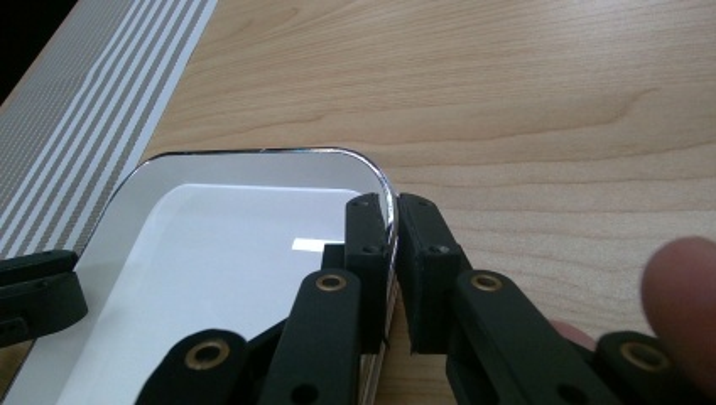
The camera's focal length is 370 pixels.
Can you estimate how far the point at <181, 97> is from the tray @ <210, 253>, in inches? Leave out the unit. 5.8
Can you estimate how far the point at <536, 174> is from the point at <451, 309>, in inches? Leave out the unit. 3.1
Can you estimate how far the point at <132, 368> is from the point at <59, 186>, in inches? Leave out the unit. 7.8
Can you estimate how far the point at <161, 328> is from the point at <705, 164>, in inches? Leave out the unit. 8.2
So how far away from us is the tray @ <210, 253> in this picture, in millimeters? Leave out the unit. 167
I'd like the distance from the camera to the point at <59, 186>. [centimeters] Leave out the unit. 27.7
